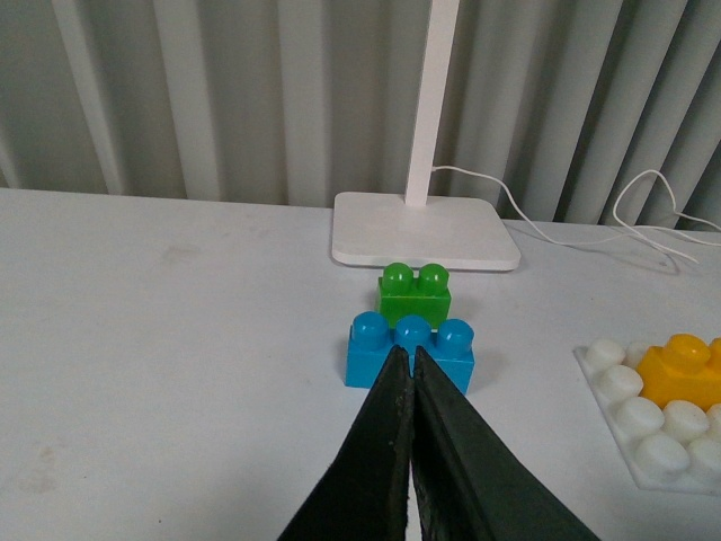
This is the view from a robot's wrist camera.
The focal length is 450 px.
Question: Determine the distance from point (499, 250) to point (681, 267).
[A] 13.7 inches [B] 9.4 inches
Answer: B

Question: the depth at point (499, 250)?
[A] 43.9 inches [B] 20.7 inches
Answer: B

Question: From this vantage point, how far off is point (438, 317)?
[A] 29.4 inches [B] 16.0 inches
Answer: B

